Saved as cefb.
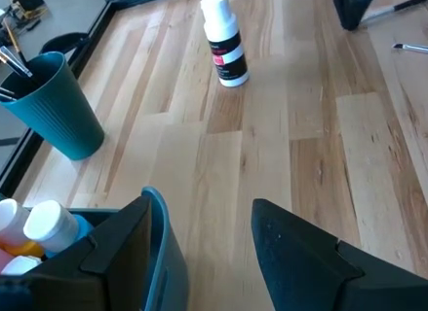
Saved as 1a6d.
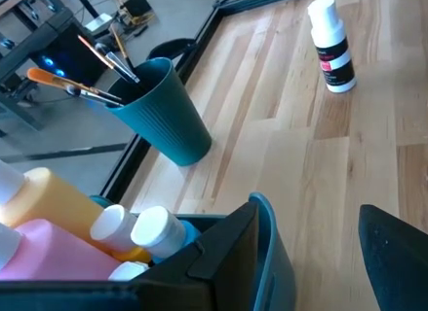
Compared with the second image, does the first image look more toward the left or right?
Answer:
right
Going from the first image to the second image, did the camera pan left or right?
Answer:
left
